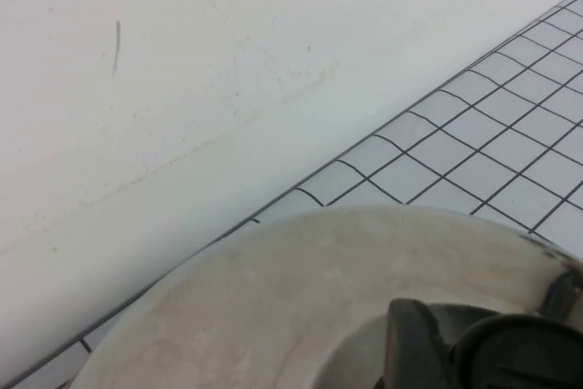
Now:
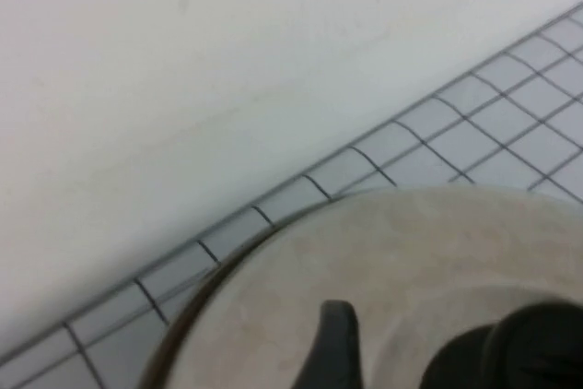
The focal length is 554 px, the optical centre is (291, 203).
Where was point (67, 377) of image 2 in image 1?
out of view
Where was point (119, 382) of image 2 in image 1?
out of view
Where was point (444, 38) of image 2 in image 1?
[376, 78]
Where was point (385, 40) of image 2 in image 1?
[317, 84]
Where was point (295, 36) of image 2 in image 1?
[226, 85]
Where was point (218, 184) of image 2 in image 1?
[163, 233]
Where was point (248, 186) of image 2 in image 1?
[195, 233]
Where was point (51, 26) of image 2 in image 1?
out of view
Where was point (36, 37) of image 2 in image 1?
out of view
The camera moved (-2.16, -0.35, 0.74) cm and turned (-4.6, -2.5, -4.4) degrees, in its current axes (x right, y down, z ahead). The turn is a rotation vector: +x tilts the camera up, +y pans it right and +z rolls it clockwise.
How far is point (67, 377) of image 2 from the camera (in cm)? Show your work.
Match in image 1: out of view, so can't triangulate
Depth ≈ 32.8 cm
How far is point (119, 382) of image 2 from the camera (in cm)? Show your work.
Match in image 1: out of view, so can't triangulate
Depth ≈ 32.7 cm
